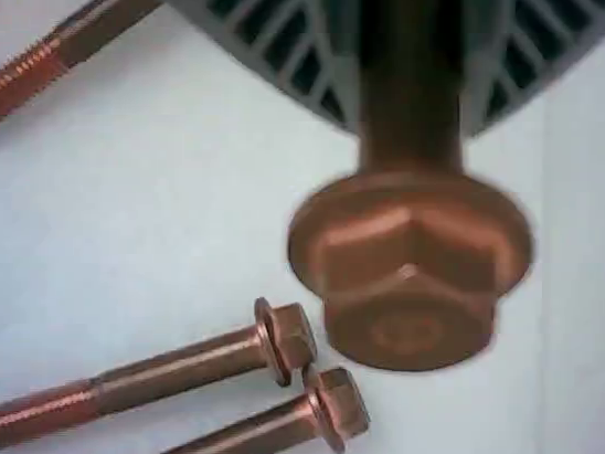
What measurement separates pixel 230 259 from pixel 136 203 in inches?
2.40

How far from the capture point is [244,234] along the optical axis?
0.892ft

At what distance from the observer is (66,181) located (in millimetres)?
280

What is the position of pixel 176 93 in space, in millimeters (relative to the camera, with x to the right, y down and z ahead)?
(-69, -73, 272)

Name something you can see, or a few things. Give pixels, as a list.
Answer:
- copper bolt (405, 262)

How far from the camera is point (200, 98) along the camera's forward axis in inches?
10.68

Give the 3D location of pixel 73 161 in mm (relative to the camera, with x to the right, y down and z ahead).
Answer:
(-129, -37, 279)

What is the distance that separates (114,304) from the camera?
277mm

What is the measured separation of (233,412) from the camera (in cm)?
26.4

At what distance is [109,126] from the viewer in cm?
27.6

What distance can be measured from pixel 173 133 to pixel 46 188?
0.262ft

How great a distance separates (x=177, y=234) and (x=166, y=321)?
48 mm

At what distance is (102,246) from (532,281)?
234 mm

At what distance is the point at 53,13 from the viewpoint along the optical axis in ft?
0.906

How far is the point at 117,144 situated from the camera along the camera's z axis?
0.276m
